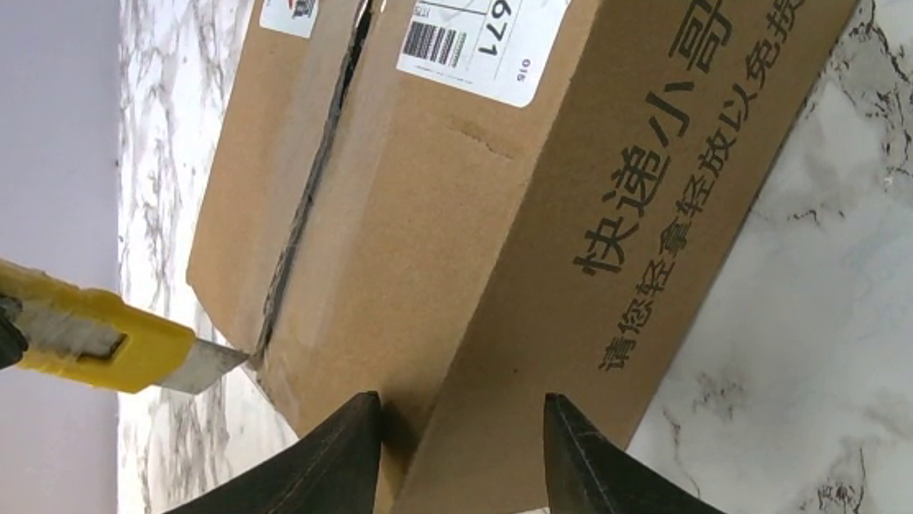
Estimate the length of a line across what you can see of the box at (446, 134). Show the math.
Physical size ≈ 16.6 cm
Opposite edges: (249, 33), (715, 273)
Size in pixels = sqrt((715 - 249)^2 + (273 - 33)^2) = 524 px
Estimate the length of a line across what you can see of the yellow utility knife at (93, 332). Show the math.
Physical size ≈ 2.3 cm
Opposite edges: (78, 380), (107, 291)
Size in pixels = sqrt((107 - 78)^2 + (380 - 291)^2) = 94 px
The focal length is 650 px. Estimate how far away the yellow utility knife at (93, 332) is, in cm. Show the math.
Depth = focal length * physical size / size in pixels = 650 * 2.3 / 94 = 15.9 cm
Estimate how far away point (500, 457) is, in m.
0.162
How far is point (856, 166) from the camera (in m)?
0.168
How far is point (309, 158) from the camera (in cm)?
17.9
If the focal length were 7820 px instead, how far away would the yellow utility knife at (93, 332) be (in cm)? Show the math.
Depth = focal length * physical size / size in pixels = 7820 * 2.3 / 94 = 191.3 cm
